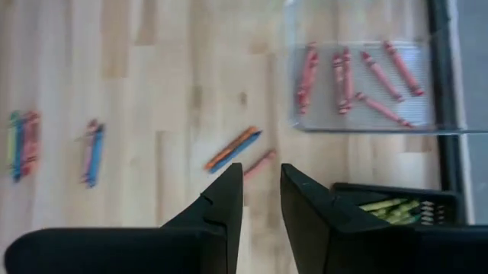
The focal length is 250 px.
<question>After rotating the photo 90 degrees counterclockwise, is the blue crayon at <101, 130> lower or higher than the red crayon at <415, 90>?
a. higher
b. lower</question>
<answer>b.</answer>
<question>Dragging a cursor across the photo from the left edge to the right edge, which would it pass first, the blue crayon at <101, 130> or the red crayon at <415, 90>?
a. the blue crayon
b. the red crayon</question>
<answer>a.</answer>
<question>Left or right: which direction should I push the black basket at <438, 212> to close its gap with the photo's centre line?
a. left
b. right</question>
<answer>a.</answer>
